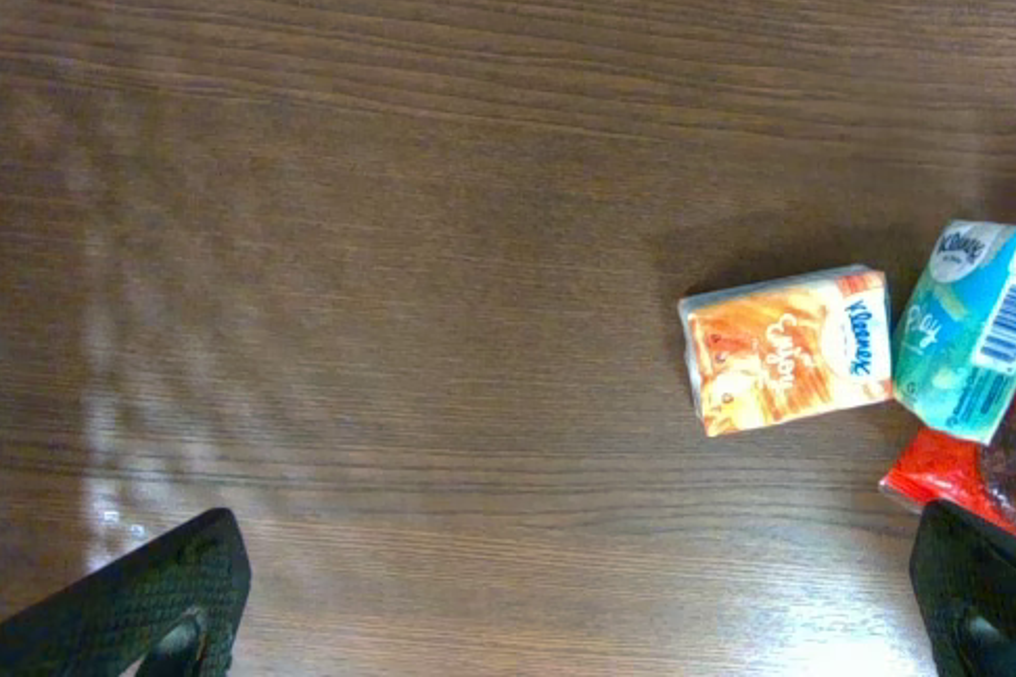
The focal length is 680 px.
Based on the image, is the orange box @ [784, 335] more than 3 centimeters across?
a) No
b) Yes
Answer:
b)
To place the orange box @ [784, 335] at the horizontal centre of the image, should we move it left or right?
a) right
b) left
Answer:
b)
